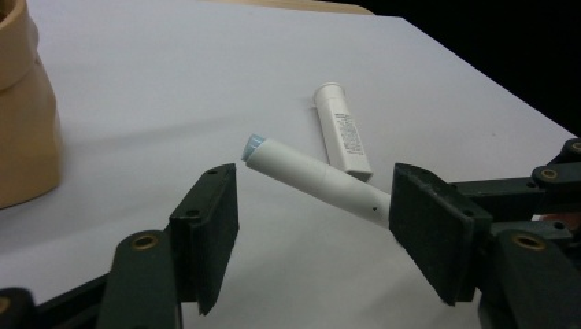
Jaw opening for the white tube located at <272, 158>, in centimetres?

1.3 centimetres

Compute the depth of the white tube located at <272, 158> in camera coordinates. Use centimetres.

10.2 centimetres

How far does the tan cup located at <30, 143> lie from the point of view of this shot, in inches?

4.6 inches

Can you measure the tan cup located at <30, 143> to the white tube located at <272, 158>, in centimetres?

9.8 centimetres

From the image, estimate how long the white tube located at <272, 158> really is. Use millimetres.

51 millimetres

